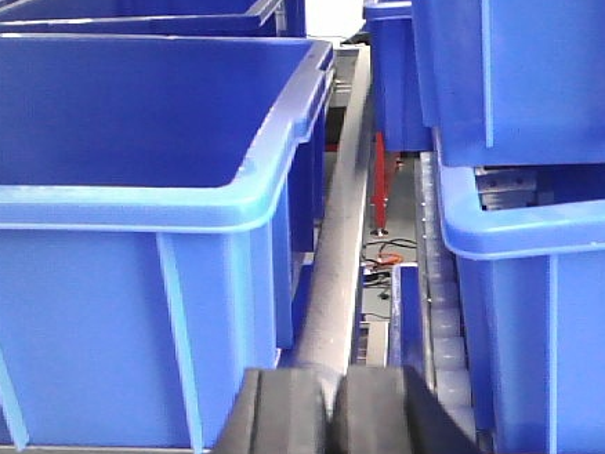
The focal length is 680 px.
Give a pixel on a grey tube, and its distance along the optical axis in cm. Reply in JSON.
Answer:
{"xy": [344, 235], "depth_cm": 61.3}

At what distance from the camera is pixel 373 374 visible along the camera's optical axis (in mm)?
108

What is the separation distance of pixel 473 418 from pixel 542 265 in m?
0.139

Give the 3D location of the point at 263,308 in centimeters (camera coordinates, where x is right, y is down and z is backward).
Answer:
(-2.1, 4.3, -36.3)

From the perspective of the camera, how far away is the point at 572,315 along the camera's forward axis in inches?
12.56

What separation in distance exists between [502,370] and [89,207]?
21.3 cm

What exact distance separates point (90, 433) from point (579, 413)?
25.8 cm

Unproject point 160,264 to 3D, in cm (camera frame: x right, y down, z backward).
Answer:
(-6.5, 1.7, -31.4)

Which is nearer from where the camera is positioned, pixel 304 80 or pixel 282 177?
pixel 282 177

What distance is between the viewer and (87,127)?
61.4 cm

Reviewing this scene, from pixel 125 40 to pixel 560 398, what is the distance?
1.424 feet

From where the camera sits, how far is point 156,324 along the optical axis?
13.15 inches

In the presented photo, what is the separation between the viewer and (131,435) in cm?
37.2

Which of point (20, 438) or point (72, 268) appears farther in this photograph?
point (20, 438)

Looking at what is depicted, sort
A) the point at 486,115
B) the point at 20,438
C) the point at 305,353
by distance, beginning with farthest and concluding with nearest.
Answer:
the point at 305,353
the point at 20,438
the point at 486,115

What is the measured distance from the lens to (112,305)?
1.082ft

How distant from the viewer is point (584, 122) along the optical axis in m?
0.327

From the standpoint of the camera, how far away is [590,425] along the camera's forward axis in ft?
1.150
